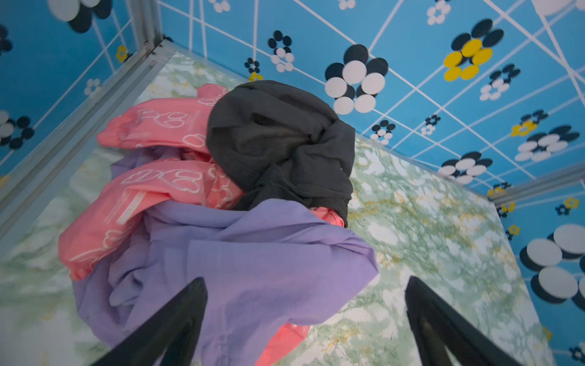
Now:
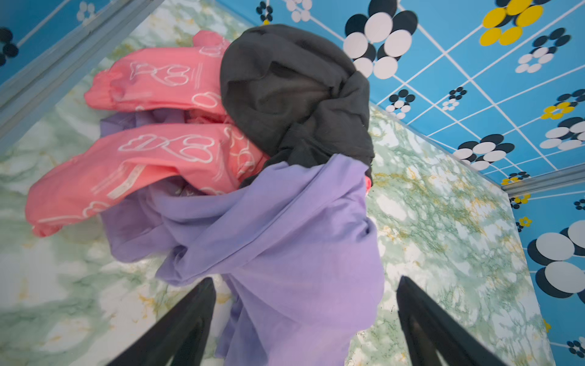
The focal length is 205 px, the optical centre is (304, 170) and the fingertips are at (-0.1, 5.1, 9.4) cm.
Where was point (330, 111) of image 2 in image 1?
[306, 155]
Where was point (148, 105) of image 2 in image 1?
[146, 143]
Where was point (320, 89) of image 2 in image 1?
[299, 136]
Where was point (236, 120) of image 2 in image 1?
[217, 160]
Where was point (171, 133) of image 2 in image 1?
[166, 167]
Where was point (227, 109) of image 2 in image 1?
[210, 150]
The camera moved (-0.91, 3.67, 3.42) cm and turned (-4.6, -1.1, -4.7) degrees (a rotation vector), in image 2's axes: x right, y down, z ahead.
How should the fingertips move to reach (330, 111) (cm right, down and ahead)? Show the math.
Same point in image 1: (306, 155)
Lens distortion: small, but non-square pixels can throw off triangulation
Depth: about 28.6 cm
Right of the camera: about 3.6 cm
Down from the camera: about -7.7 cm
Offset = (right, down, depth) - fingertips = (3.6, -7.7, 28.6) - (-0.1, 5.1, 9.4) = (3.7, -12.8, 19.2) cm
Between the fingers? no
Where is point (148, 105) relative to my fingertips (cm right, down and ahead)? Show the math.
Same point in image 1: (146, 143)
Lens distortion: small, but non-square pixels can throw off triangulation
Depth: about 23.3 cm
Right of the camera: about -17.9 cm
Down from the camera: about -6.9 cm
Offset = (right, down, depth) - fingertips = (-17.9, -6.9, 23.3) - (-0.1, 5.1, 9.4) = (-17.8, -12.0, 13.9) cm
Between the fingers? no
